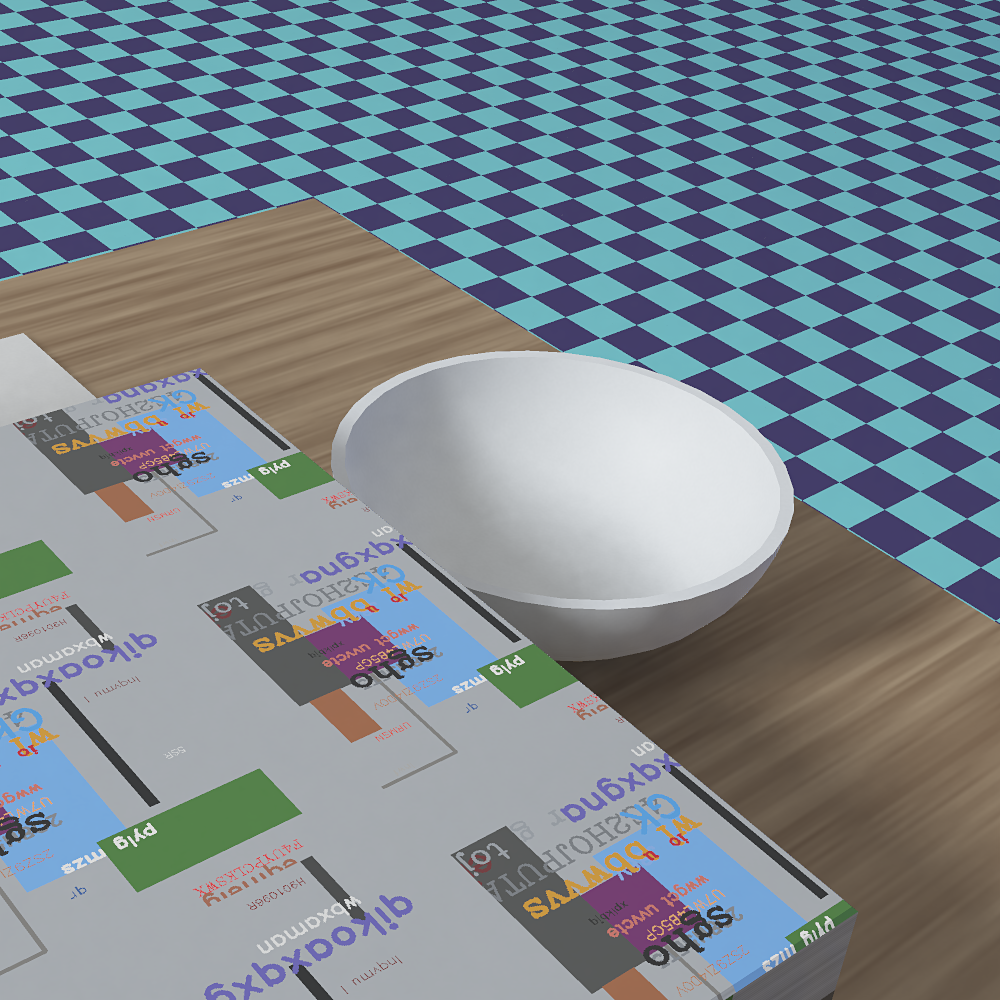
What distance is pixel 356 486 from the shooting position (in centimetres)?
38.8

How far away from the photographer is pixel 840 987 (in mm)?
313

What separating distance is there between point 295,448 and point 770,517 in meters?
0.108

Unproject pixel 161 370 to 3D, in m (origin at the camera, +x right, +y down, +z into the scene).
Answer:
(-0.090, -0.035, 0.467)

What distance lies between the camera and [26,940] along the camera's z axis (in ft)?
0.778

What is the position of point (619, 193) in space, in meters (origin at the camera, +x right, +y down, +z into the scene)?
(0.159, -0.408, 2.325)

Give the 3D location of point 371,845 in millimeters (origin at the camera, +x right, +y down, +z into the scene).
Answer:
(-19, 51, 257)

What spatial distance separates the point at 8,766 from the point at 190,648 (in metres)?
0.038

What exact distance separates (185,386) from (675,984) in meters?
0.173

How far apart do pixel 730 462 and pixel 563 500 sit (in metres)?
0.042

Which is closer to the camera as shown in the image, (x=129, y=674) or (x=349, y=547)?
(x=129, y=674)

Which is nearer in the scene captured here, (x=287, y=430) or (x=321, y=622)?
(x=321, y=622)

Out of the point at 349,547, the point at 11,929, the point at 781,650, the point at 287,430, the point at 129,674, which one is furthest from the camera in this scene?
the point at 287,430

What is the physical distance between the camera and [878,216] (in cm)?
234.2

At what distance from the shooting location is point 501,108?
2534 mm

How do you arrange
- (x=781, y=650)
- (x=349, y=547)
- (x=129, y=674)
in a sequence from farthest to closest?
(x=781, y=650)
(x=349, y=547)
(x=129, y=674)

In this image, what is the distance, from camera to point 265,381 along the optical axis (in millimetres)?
468

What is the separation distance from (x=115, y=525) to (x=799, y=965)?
144 millimetres

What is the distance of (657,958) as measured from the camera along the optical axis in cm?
24.5

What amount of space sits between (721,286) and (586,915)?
75.59 inches

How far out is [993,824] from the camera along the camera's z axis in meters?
0.352

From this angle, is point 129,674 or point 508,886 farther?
point 129,674

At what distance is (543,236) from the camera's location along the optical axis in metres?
2.195
